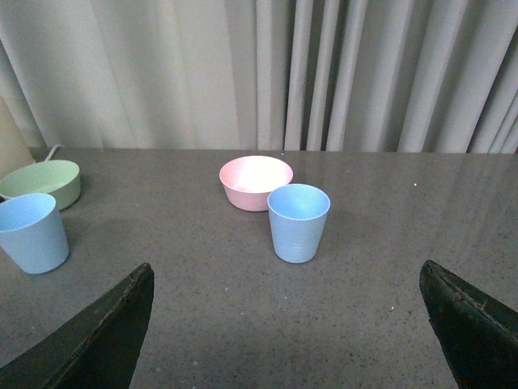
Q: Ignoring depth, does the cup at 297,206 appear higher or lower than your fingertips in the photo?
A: higher
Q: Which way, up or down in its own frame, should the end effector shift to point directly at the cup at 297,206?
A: down
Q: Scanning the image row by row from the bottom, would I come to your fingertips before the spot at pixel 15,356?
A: no
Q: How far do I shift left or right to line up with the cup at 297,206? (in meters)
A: right: 0.042 m
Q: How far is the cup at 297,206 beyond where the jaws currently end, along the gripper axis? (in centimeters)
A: approximately 29.7 cm
